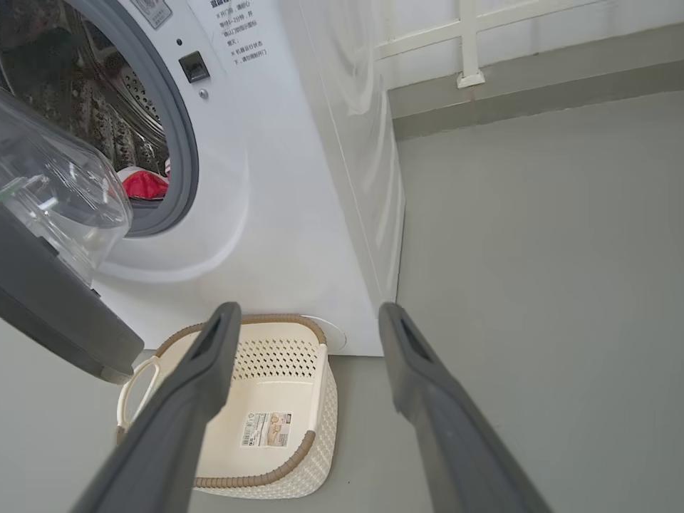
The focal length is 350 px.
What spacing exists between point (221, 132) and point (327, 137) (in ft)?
0.351

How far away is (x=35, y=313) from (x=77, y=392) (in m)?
0.711

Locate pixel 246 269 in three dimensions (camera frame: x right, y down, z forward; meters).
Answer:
(-0.127, 0.018, 0.452)

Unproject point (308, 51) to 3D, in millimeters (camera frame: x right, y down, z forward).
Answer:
(-28, -170, 285)

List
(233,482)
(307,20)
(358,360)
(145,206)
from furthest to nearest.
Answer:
(358,360) → (145,206) → (233,482) → (307,20)

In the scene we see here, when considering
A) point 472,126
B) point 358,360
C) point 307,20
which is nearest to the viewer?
point 307,20

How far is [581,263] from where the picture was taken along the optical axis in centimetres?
60.5

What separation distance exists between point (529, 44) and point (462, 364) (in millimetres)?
964

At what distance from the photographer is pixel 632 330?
19.89 inches

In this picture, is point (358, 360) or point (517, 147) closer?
point (358, 360)

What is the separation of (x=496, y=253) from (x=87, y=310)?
64.1 centimetres

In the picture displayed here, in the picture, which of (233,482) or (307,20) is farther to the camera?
(233,482)

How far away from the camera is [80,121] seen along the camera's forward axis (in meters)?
0.532

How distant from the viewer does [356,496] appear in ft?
1.420

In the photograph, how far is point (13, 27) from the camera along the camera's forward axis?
400 mm

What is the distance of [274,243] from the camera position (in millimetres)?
409

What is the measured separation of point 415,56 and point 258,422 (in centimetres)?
104.4

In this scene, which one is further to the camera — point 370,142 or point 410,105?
point 410,105

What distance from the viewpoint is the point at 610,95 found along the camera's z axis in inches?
36.25

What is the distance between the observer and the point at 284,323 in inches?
20.02

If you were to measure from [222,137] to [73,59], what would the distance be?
451 millimetres

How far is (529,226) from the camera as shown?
0.694 meters

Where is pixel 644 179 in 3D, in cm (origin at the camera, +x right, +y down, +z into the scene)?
(55.8, -14.2, 70.0)
